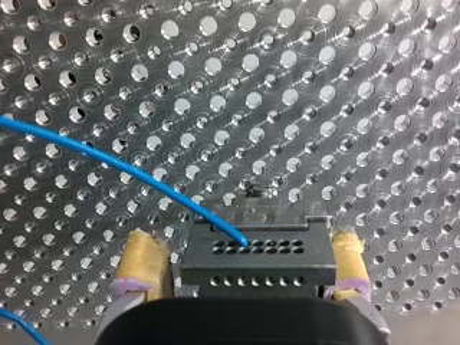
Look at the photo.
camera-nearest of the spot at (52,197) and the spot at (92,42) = spot at (92,42)
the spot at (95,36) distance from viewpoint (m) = 0.23
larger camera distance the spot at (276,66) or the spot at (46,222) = spot at (46,222)
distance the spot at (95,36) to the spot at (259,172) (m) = 0.11
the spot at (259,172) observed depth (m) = 0.25
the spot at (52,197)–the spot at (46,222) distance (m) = 0.02
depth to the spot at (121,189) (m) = 0.26
